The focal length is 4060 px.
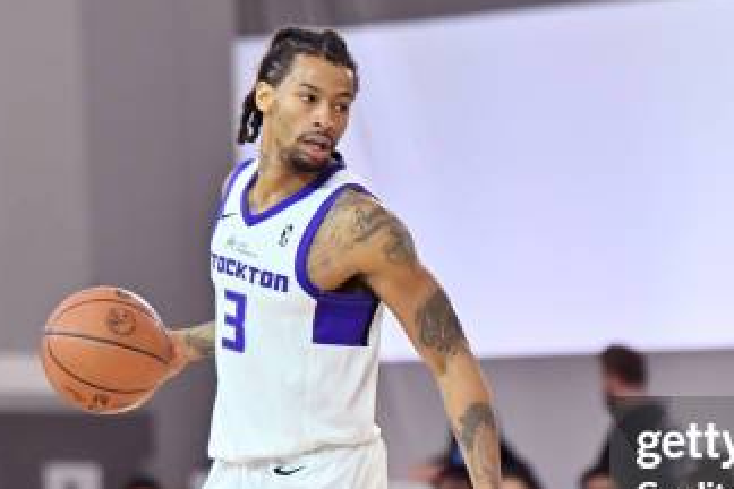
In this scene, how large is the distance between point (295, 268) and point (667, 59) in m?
9.72

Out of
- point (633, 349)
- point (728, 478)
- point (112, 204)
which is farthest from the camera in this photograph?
point (112, 204)

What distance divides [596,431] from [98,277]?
8.91 feet

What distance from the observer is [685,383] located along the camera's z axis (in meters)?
17.3

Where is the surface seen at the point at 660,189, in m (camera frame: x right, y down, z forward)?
(1.28, -0.24, 17.67)

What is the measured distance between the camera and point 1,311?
19124 millimetres

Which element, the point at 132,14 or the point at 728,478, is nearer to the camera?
the point at 728,478

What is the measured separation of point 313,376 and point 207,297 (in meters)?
11.8

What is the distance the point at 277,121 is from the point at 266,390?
59cm

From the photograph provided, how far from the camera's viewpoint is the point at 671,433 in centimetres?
794

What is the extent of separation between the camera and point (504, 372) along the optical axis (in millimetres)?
18522

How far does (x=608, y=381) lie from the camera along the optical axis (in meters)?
16.1

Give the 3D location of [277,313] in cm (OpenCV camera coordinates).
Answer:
(-18, 14, 828)

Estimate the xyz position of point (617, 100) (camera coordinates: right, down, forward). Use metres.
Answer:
(1.11, -0.64, 17.96)

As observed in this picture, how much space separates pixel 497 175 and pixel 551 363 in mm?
898

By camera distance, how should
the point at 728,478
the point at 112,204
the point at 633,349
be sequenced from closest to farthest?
the point at 728,478, the point at 633,349, the point at 112,204

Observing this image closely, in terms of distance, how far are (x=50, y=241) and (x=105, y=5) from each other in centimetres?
121

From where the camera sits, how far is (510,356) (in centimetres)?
1841

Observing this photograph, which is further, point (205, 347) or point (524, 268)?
point (524, 268)

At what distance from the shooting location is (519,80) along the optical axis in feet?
60.5

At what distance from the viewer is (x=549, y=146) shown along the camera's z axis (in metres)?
18.3

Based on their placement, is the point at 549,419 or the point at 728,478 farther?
the point at 549,419

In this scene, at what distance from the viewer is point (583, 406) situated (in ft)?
60.0
